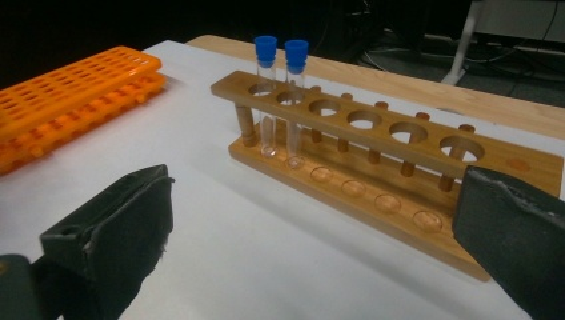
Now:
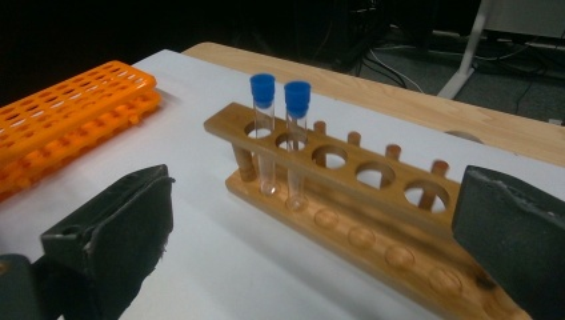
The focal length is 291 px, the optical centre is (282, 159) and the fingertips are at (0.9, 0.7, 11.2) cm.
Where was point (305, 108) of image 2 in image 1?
[303, 64]
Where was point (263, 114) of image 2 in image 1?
[265, 78]
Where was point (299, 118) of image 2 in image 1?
[297, 74]
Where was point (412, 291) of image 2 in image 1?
[398, 228]
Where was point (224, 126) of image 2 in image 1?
[229, 87]
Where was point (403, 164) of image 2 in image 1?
[389, 111]
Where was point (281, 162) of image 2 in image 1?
[281, 113]
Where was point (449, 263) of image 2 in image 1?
[432, 206]
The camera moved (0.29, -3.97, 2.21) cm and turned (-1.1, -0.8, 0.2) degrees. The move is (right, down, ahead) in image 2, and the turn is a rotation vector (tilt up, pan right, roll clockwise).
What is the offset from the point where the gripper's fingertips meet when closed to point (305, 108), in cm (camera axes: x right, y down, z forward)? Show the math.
In image 1: (303, 64)
Lens distortion: small
Without the rotation = (303, 64) rotated by (1.1, 0.8, -0.2) degrees = (307, 58)
Parallax in y = 58 - 108 = -50 px
Pixels from centre = 58 - 159 = -101 px
Depth = (focal length * move down - pixels from centre * move ahead) / parallax = (291 * (-3.97) - (-101) * 2.21) / (-50) = (-1155.27 - (-223.21)) / (-50) = -932.06 / (-50) = 18.6 cm
Right of the camera = (x - centre x) * depth / focal length = (305 - 282) * 18.6 / 291 = 1.5 cm
Down from the camera = (y - centre y) * depth / focal length = (108 - 159) * 18.6 / 291 = -3.3 cm
From the fingertips = (right, down, depth) - fingertips = (1.5, -3.3, 18.6) - (0.9, 0.7, 11.2) = (0.6, -4.0, 7.4) cm
Between the fingers? no
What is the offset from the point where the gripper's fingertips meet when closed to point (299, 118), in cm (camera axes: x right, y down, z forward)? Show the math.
In image 1: (297, 74)
Lens distortion: small
Without the rotation = (297, 74) rotated by (1.1, 0.8, -0.2) degrees = (301, 68)
Parallax in y = 68 - 118 = -50 px
Pixels from centre = 68 - 159 = -91 px
Depth = (focal length * move down - pixels from centre * move ahead) / parallax = (291 * (-3.97) - (-91) * 2.21) / (-50) = (-1155.27 - (-201.11)) / (-50) = -954.16 / (-50) = 19.1 cm
Right of the camera = (x - centre x) * depth / focal length = (299 - 282) * 19.1 / 291 = 1.1 cm
Down from the camera = (y - centre y) * depth / focal length = (118 - 159) * 19.1 / 291 = -2.7 cm
From the fingertips = (right, down, depth) - fingertips = (1.1, -2.7, 19.1) - (0.9, 0.7, 11.2) = (0.2, -3.4, 7.9) cm
Between the fingers? no
